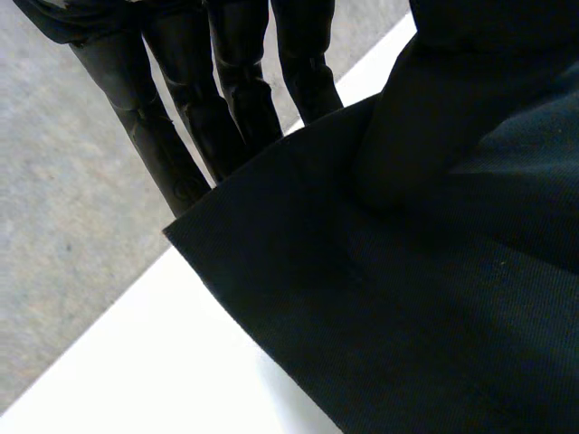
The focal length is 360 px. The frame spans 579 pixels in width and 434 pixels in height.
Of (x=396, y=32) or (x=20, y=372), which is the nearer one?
(x=20, y=372)

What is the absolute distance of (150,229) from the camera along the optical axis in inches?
21.29

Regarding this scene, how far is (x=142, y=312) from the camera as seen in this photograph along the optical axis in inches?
16.86

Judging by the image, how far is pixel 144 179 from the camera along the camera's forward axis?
1.740ft

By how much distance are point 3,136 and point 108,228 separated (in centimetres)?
16.6

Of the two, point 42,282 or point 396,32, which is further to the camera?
point 396,32

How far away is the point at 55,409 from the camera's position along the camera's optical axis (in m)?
0.381

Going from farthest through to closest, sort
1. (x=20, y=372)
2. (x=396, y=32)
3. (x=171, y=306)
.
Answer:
(x=396, y=32) > (x=20, y=372) > (x=171, y=306)

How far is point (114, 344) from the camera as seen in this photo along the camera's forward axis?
1.343 feet

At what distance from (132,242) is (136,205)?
0.183ft

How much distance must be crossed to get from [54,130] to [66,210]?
0.106m

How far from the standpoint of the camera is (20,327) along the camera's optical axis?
46.4 cm

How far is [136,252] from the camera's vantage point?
532 millimetres

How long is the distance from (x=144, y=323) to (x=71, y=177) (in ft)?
0.768

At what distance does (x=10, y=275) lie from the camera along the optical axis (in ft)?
1.488

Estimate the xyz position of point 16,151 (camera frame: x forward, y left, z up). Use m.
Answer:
(0.446, 0.347, 0.087)

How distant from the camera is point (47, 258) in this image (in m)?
0.473

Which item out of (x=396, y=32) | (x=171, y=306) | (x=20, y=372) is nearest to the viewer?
(x=171, y=306)

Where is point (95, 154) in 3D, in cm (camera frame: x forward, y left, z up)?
(49.3, 27.3, 9.2)

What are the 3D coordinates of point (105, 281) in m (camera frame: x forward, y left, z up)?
(0.513, 0.269, -0.090)

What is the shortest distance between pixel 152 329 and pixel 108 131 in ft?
0.964

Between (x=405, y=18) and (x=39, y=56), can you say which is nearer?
(x=39, y=56)

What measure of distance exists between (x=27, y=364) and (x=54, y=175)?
0.840ft
